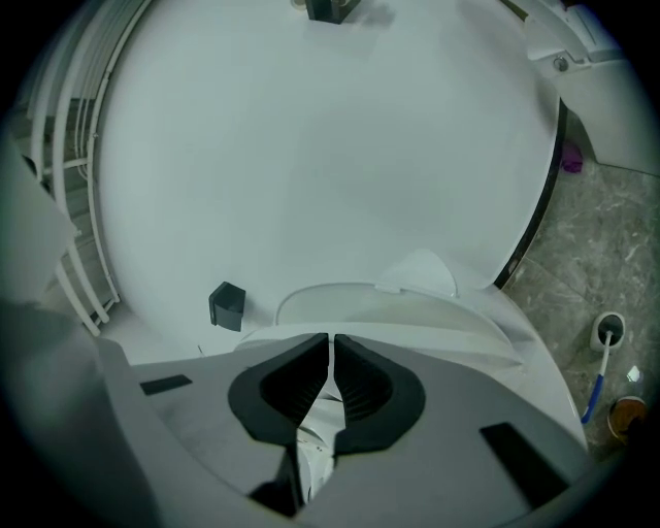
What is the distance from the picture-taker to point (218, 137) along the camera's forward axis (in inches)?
13.42

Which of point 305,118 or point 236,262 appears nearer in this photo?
point 305,118

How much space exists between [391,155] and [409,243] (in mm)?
255

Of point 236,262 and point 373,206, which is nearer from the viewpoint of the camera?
point 373,206

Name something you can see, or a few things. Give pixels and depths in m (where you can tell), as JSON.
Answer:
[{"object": "seat", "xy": [392, 310], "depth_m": 0.193}, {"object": "toilet brush", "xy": [608, 336]}]

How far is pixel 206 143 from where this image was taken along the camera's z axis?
34.7 cm

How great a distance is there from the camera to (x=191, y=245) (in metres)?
0.505

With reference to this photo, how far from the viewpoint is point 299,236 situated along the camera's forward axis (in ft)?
1.507

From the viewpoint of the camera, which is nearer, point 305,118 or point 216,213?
point 305,118

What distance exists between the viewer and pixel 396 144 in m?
0.332

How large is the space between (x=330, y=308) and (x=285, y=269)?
33.2cm

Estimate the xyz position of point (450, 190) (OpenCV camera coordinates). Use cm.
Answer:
(33.9, -19.5, 36.2)

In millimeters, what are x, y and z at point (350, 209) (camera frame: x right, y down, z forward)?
(52, -133, 416)

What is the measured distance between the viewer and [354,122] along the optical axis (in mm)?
318

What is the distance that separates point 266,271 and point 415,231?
498 millimetres

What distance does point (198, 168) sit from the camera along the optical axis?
38.1 cm

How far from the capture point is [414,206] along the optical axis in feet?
1.297

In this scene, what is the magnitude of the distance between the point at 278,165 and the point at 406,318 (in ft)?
1.483
